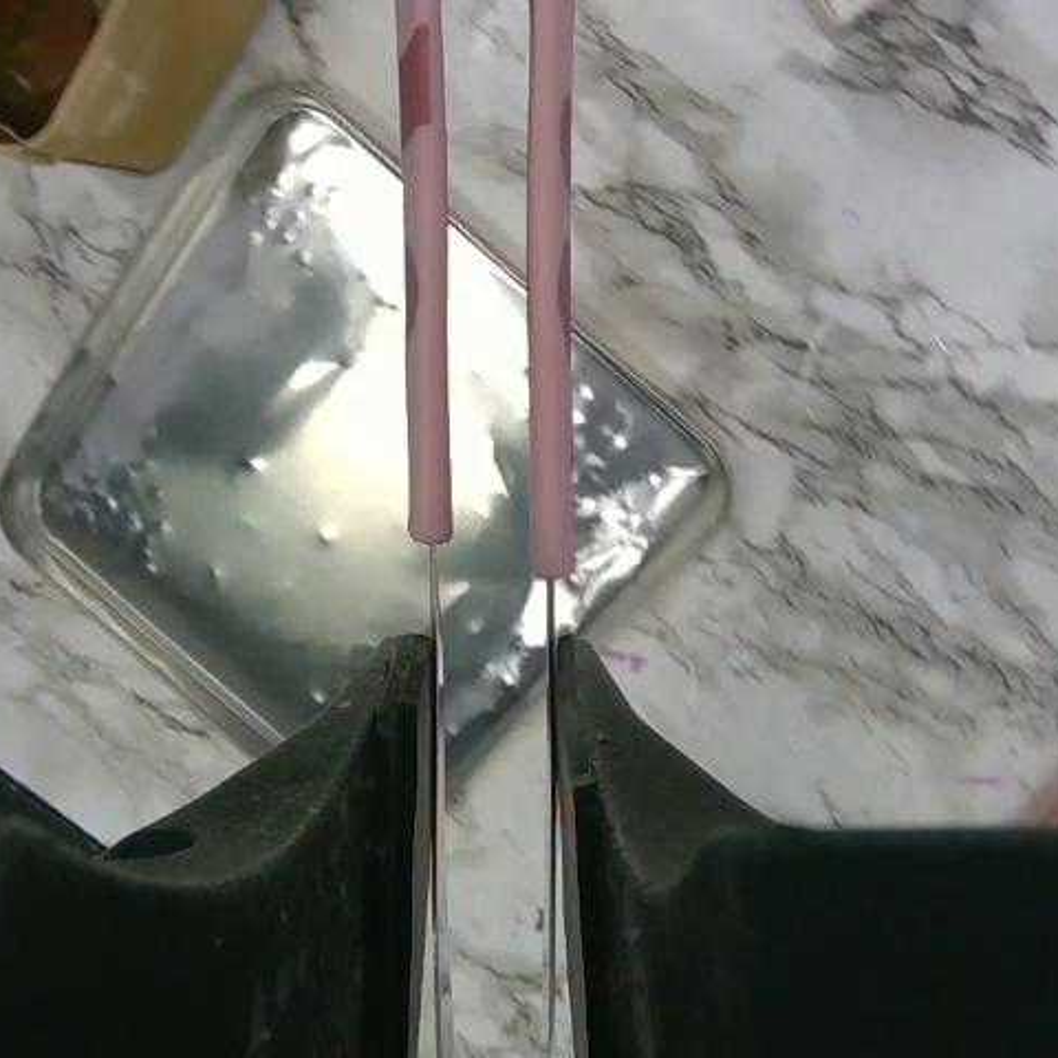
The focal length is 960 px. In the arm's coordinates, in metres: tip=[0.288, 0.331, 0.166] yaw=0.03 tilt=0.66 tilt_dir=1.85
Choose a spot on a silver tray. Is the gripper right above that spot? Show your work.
Silver tray: pixel (203, 490)
Going straight down, the gripper lands at: (607, 485)
Offset right in the image ≈ -0.134 m
Offset up in the image ≈ -0.005 m
Image right, in the arm's axes = (cos(yaw), sin(yaw)) = (cos(0.03), sin(0.03)) = (1.000, 0.030)
Image up, in the arm's axes = (-sin(yaw), cos(yaw)) = (-0.030, 1.000)
Move = offset right × image right + offset up × image up = -0.134 × (1.000, 0.030) + (-0.005) × (-0.030, 1.000) = (-0.134, -0.009) m
New position = tip + move = (0.288, 0.331) + (-0.134, -0.009) = (0.154, 0.322) m
Distance to move = √((-0.134)² + (-0.009)²) = 0.134 m
Lined up (within 0.02 m)? 0.134 ≥ 0.02, so no
